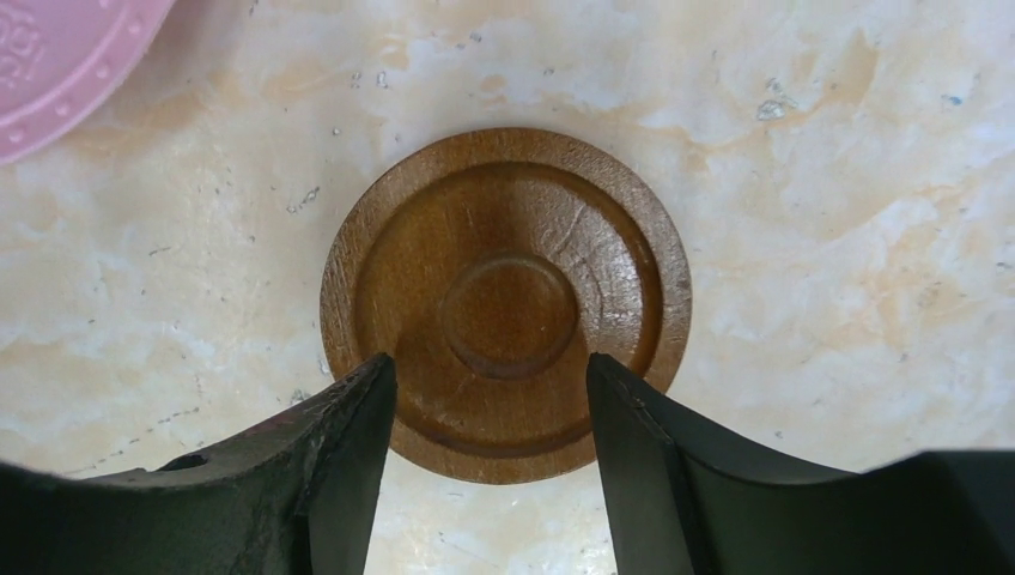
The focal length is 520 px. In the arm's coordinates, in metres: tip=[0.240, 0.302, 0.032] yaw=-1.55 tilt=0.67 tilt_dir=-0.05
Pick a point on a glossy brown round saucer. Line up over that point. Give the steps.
Glossy brown round saucer: at (505, 270)
Where the gripper would land: (492, 351)
Offset right in the image ≈ 0.004 m
Offset up in the image ≈ 0.025 m
Image right, in the arm's axes = (cos(yaw), sin(yaw)) = (cos(-1.55), sin(-1.55)) = (0.021, -1.000)
Image up, in the arm's axes = (-sin(yaw), cos(yaw)) = (1.000, 0.021)
Move = offset right × image right + offset up × image up = 0.004 × (0.021, -1.000) + 0.025 × (1.000, 0.021) = (0.025, -0.003) m
Goal = tip + move = (0.240, 0.302) + (0.025, -0.003) = (0.265, 0.299) m
Length of the move = √(0.025² + (-0.003)²) = 0.025 m
Lined up before moving (within 0.02 m)? 0.025 ≥ 0.02, so no
